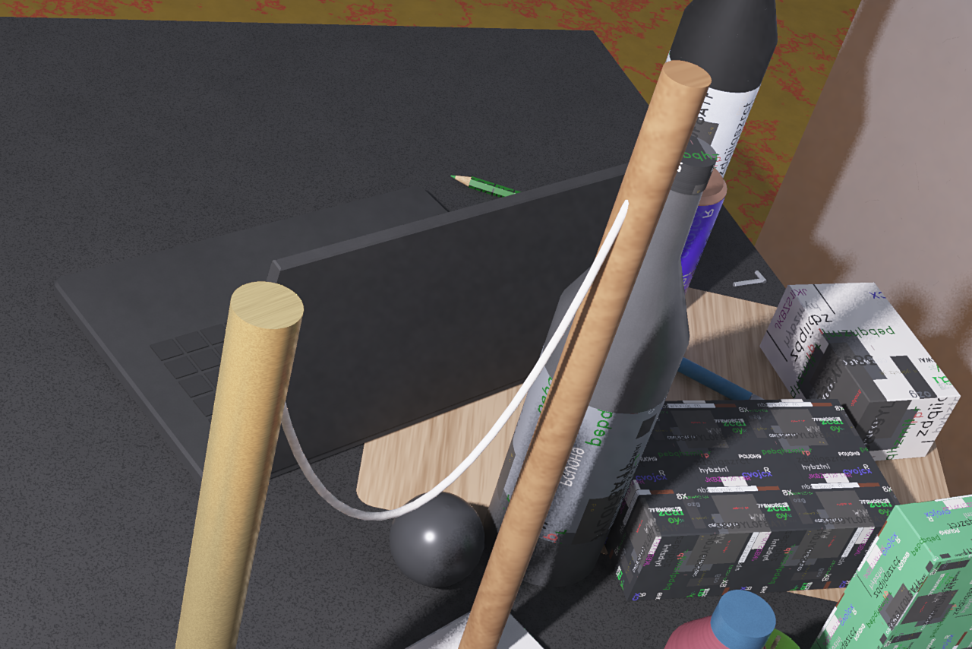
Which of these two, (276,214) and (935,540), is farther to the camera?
(276,214)

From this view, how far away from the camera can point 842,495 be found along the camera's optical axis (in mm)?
946

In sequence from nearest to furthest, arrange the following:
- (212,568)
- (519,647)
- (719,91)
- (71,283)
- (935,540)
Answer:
(212,568), (935,540), (519,647), (71,283), (719,91)

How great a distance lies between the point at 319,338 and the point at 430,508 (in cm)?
12.0

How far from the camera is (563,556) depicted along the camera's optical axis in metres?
0.895

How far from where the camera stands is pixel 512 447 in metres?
0.884

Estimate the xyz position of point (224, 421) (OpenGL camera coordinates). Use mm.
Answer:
(-93, -34, -526)

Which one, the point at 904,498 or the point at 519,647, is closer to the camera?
the point at 519,647

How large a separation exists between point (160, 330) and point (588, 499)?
32.0 centimetres

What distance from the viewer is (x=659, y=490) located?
0.910 metres

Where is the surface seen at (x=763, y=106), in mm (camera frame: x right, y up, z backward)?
(599, 470, -3194)

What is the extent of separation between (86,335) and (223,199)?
0.643ft

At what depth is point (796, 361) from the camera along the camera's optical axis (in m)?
1.104

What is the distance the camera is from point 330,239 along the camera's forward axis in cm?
110.7

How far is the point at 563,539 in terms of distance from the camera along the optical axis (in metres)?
0.884

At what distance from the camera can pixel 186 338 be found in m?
0.987

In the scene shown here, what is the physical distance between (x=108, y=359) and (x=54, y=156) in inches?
9.36
